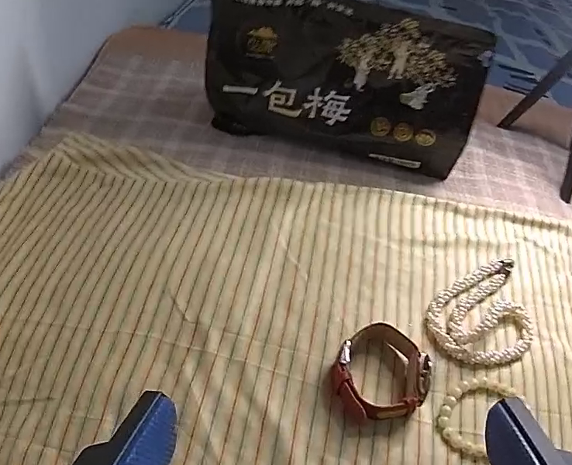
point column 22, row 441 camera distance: 8.9 inches.
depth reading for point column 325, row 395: 10.5 inches.
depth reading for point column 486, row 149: 18.6 inches.
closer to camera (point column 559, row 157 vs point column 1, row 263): Point column 1, row 263.
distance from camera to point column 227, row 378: 10.6 inches.
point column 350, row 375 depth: 10.2 inches.
